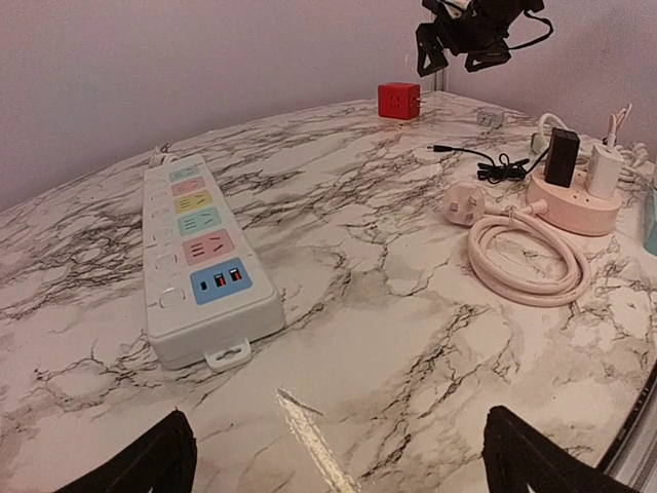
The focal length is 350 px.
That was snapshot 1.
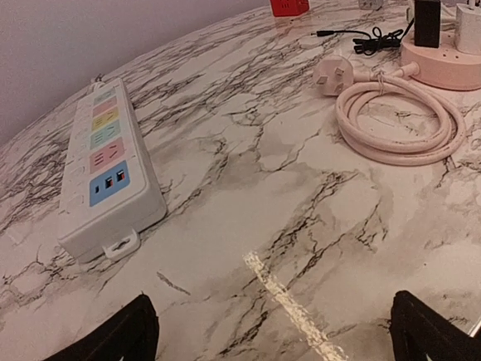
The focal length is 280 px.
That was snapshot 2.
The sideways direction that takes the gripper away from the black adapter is left.
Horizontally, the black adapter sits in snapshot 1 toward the right.
